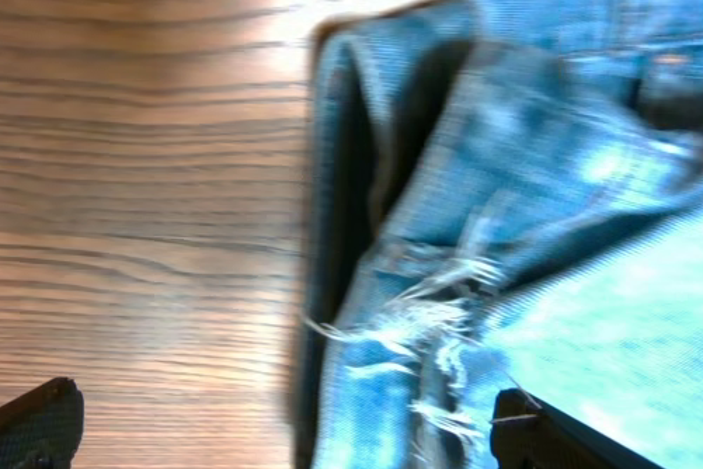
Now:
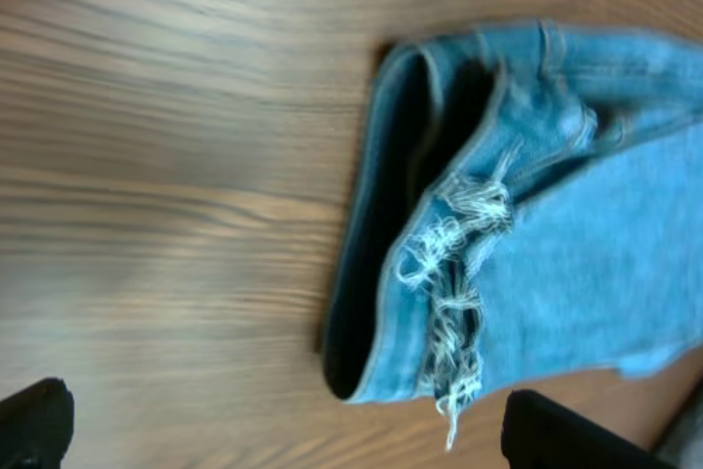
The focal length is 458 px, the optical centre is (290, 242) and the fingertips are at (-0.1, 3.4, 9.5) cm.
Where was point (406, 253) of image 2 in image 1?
[355, 342]
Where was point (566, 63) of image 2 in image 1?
[678, 23]
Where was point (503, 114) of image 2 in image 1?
[461, 147]
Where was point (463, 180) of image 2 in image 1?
[412, 251]
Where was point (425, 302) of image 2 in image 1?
[404, 398]
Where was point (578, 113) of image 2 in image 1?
[623, 140]
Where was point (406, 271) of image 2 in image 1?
[361, 362]
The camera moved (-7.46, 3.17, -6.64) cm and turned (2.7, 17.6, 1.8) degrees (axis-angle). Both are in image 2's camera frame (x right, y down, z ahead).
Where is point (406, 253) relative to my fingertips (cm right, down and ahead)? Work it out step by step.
In image 1: (355, 342)
Lens distortion: small
Corrected for the turn = (355, 342) rotated by (-2.7, -17.6, -1.8) degrees = (217, 365)
Disparity in x = 217 - 406 = -189 px
Pixels from centre = 217 - 290 = -73 px
Depth = (focal length · move right - pixels from centre · move ahead) / disparity = (458 · (-7.46) - (-73) · (-6.64)) / (-189) = (-3416.68 - 484.72) / (-189) = -3901.4 / (-189) = 20.6 cm
Right of the camera = (x - centre x) · depth / focal length = (406 - 290) · 20.6 / 458 = 5.2 cm
Down from the camera = (y - centre y) · depth / focal length = (253 - 242) · 20.6 / 458 = 0.5 cm
From the fingertips = (right, down, depth) - fingertips = (5.2, 0.5, 20.6) - (-0.1, 3.4, 9.5) = (5.3, -2.9, 11.1) cm
Would the fingertips close on that exact spot? no
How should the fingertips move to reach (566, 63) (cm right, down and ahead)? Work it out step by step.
In image 1: (678, 23)
Lens distortion: small
Corrected for the turn = (678, 23) rotated by (-2.7, -17.6, -1.8) degrees = (472, 76)
Disparity in x = 472 - 566 = -94 px
Pixels from centre = 472 - 290 = 182 px
Depth = (focal length · move right - pixels from centre · move ahead) / disparity = (458 · (-7.46) - 182 · (-6.64)) / (-94) = (-3416.68 - (-1208.48)) / (-94) = -2208.2 / (-94) = 23.5 cm
Right of the camera ≈ 14.4 cm
Down from the camera ≈ -9.3 cm
From the fingertips = (right, down, depth) - fingertips = (14.4, -9.3, 23.5) - (-0.1, 3.4, 9.5) = (14.5, -12.7, 14.0) cm
Would the fingertips close on that exact spot? no
